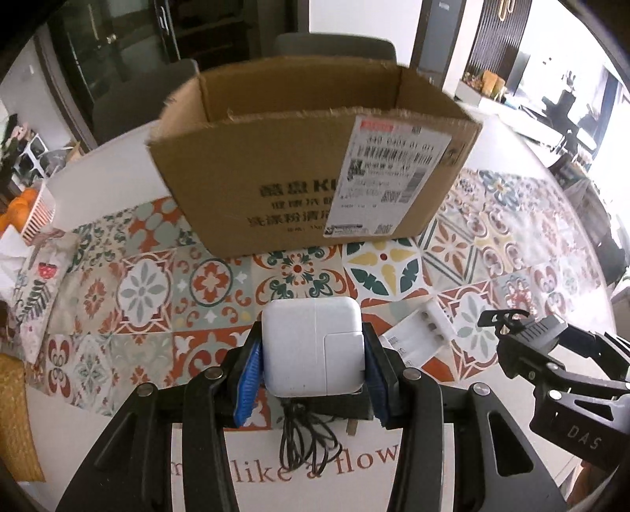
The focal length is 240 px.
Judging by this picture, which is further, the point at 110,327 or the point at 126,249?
the point at 126,249

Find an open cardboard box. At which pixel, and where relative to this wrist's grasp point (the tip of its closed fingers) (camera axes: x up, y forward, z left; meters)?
(315, 157), offset (0.105, 0.013, -0.002)

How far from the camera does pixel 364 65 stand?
188 mm

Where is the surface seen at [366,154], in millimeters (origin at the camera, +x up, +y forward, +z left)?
(75, 145, -36)

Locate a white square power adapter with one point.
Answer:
[312, 345]

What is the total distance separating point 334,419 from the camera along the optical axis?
0.182 metres

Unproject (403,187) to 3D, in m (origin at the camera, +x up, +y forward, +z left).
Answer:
(0.065, 0.179, -0.074)

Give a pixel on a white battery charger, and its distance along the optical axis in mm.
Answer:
(417, 335), 202 mm

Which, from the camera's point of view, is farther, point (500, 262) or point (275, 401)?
point (500, 262)

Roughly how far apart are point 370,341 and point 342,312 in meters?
0.017

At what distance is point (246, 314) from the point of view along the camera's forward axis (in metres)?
0.224

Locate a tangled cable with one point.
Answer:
(310, 429)

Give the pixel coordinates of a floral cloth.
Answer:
(37, 287)

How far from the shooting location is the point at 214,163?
0.438 ft

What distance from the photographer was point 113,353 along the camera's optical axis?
0.196 meters

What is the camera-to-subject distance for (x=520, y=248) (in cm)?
26.2

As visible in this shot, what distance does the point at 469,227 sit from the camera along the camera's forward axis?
27.3cm

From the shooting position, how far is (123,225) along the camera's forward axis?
0.273 meters

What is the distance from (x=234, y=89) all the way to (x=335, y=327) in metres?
0.257

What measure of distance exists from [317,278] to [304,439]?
0.509ft

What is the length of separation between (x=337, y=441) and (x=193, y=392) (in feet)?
0.556
